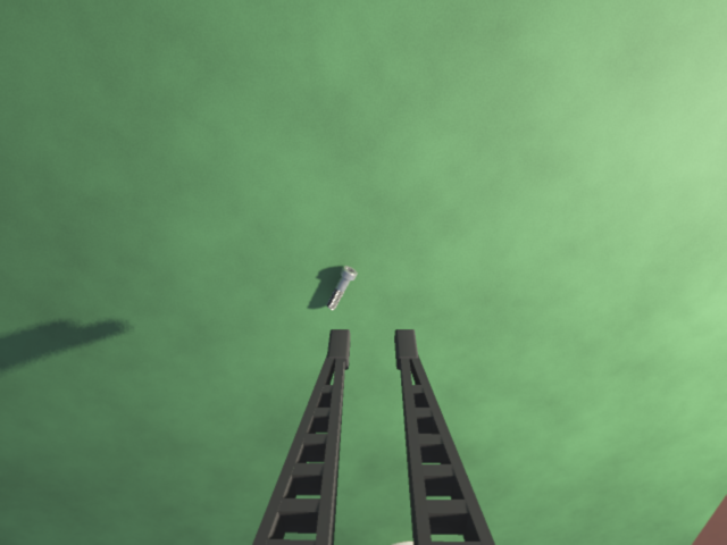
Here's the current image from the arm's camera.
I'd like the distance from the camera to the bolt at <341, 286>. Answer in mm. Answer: 214
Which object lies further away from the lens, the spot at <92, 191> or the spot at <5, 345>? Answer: spot at <5, 345>
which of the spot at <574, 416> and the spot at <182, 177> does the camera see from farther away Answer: spot at <574, 416>
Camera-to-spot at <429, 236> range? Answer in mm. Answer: 211
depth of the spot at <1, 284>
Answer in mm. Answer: 211
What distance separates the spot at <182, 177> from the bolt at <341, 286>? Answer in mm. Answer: 101
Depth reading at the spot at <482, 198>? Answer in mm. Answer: 202
